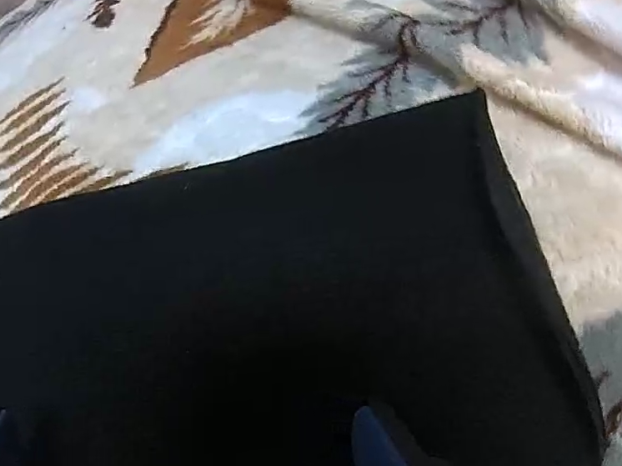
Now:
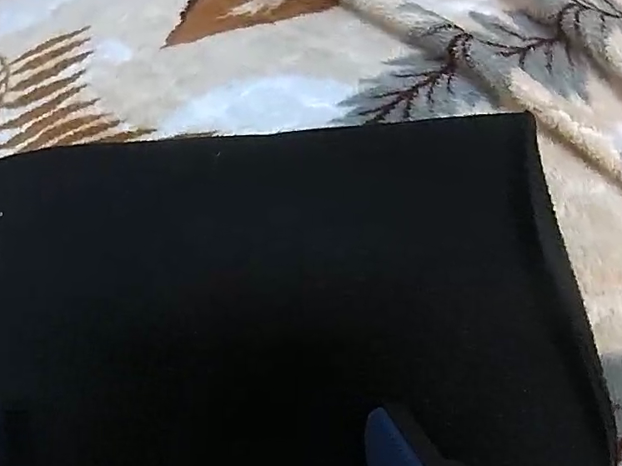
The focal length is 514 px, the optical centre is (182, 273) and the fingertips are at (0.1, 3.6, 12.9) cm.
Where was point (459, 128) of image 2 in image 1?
[413, 120]
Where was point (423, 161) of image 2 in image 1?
[381, 159]
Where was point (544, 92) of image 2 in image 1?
[497, 64]
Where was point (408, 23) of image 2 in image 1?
[356, 21]
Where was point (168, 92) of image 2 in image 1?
[139, 131]
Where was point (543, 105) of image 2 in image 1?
[497, 77]
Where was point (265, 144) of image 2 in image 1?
[231, 169]
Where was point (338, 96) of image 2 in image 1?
[298, 107]
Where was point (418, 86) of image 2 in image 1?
[375, 82]
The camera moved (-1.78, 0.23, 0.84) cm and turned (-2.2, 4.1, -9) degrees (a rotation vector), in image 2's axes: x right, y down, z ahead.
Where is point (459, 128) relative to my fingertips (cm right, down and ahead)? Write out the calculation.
Match in image 1: (413, 120)
Lens distortion: too large to triangulate
Estimated depth ≈ 13.8 cm
Right of the camera ≈ 8.6 cm
Down from the camera ≈ -4.5 cm
Offset = (right, down, depth) - fingertips = (8.6, -4.5, 13.8) - (0.1, 3.6, 12.9) = (8.5, -8.1, 0.9) cm
Between the fingers? no
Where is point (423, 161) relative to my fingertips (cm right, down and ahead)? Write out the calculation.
Match in image 1: (381, 159)
Lens distortion: too large to triangulate
Estimated depth ≈ 13.5 cm
Right of the camera ≈ 7.0 cm
Down from the camera ≈ -3.2 cm
Offset = (right, down, depth) - fingertips = (7.0, -3.2, 13.5) - (0.1, 3.6, 12.9) = (6.9, -6.8, 0.6) cm
Between the fingers? no
